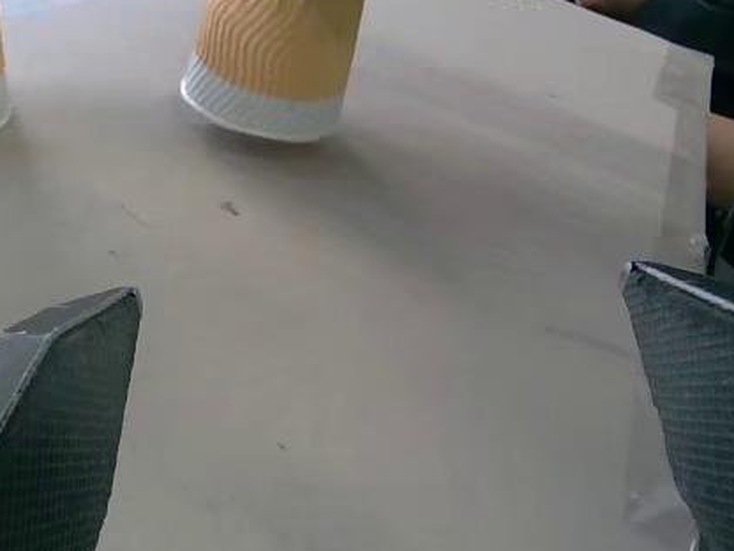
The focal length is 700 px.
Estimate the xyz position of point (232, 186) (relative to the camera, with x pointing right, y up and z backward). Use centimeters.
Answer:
(-5.1, 3.4, -26.1)

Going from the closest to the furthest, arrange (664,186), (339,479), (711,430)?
(711,430)
(339,479)
(664,186)

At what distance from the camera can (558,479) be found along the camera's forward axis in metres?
0.191

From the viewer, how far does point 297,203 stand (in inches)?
10.41

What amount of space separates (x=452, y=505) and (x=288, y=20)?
0.609ft

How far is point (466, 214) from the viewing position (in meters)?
0.298

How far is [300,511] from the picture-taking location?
15.8 centimetres

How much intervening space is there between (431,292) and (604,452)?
0.075 metres

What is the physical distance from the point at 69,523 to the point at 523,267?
0.225m

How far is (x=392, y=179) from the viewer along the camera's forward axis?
0.303m

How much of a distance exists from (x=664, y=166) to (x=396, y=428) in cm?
29.7

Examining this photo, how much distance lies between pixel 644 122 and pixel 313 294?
1.102 ft

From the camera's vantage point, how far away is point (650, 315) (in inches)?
3.77

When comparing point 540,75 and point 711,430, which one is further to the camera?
point 540,75

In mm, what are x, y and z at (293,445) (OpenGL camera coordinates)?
(-18, -42, -173)

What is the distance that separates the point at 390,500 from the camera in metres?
0.169

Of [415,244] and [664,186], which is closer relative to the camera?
[415,244]

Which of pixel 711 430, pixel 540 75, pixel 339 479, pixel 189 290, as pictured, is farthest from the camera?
pixel 540 75

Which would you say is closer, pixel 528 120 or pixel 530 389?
pixel 530 389

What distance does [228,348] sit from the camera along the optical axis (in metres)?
0.192

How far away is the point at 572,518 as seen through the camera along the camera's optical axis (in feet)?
0.596

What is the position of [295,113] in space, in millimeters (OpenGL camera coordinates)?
(-30, 67, -286)

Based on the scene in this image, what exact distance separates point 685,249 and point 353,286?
0.183 metres
